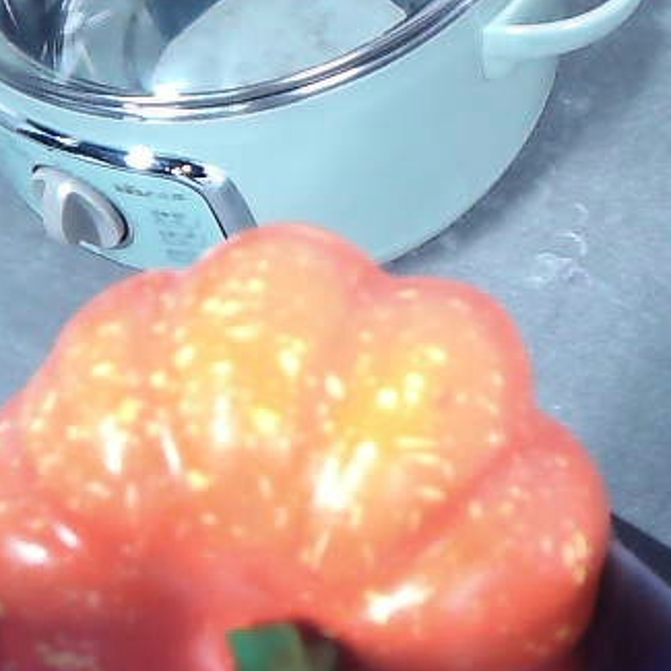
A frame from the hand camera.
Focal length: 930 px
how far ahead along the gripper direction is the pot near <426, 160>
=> 21.8 centimeters
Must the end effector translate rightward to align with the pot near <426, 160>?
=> Yep
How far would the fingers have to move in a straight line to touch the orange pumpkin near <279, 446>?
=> 4.8 centimeters
